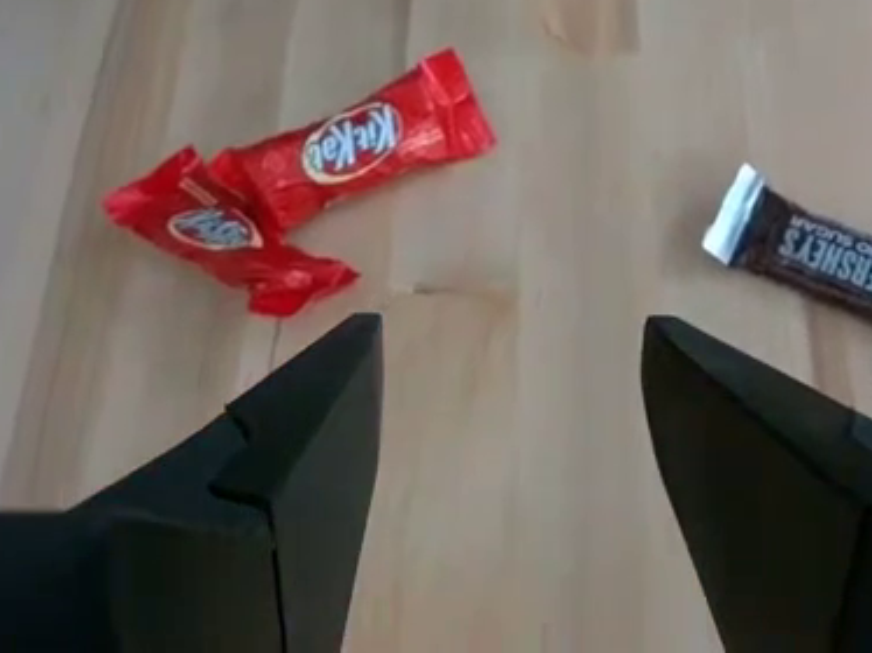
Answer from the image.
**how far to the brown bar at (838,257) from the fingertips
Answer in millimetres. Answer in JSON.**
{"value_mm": 158}

